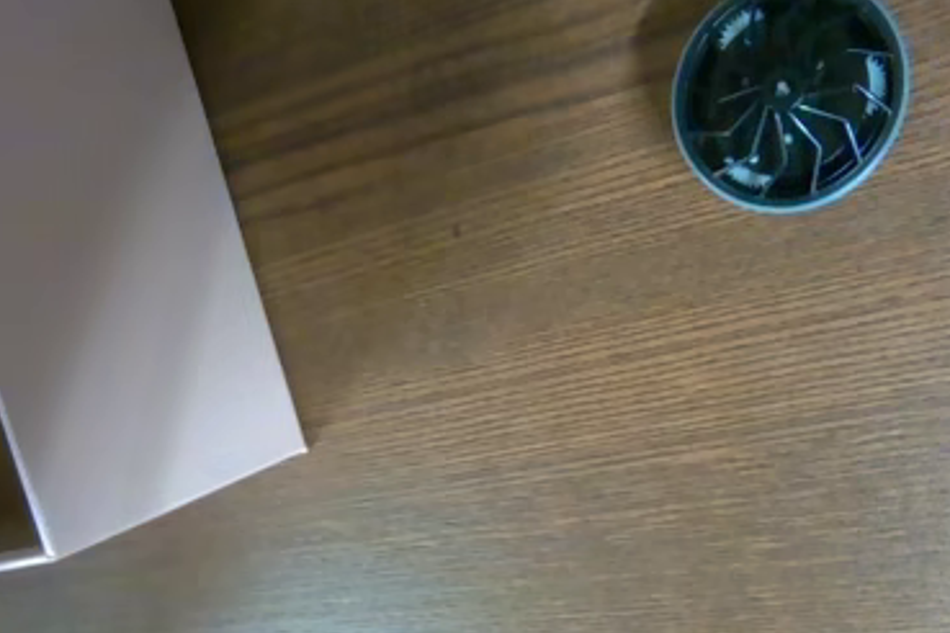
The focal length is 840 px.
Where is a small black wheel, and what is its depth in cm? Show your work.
Position in the image: (794, 70)
Endpoints: (673, 92), (907, 92)
Size in pixels = 907 − 673 = 234 px
Actual size ≈ 5.2 cm
Depth = focal length × actual size / size in pixels = 840 × 5.2 / 234 = 18.7 cm
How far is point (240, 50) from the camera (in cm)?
26.3
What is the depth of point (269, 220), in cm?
27.3
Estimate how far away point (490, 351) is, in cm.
25.6
